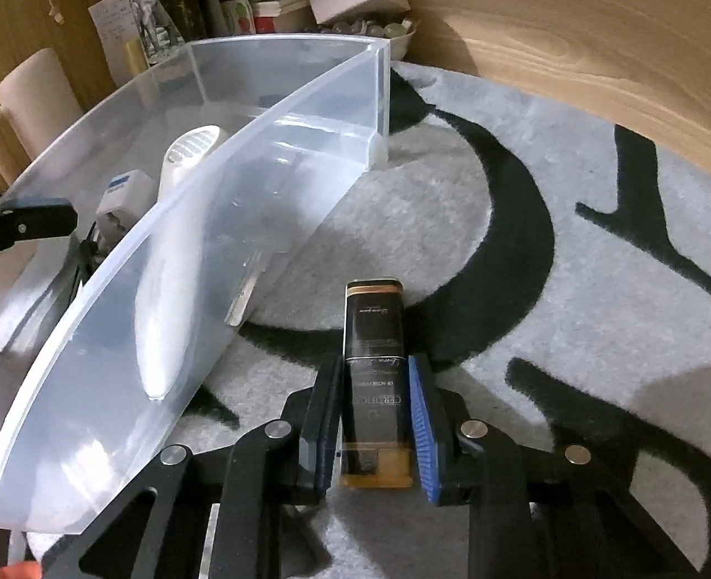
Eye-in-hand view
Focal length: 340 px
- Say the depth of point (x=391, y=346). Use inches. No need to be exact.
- Looks like 5 inches.
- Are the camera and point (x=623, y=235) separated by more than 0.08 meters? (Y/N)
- Y
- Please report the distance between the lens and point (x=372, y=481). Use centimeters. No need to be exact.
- Approximately 10 centimeters.
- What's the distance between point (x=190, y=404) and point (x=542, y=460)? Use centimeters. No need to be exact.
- I'd say 13 centimeters.
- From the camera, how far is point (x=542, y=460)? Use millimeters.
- Point (x=542, y=460) sits about 62 millimeters away.
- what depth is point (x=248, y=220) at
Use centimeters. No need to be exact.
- That's 12 centimeters.
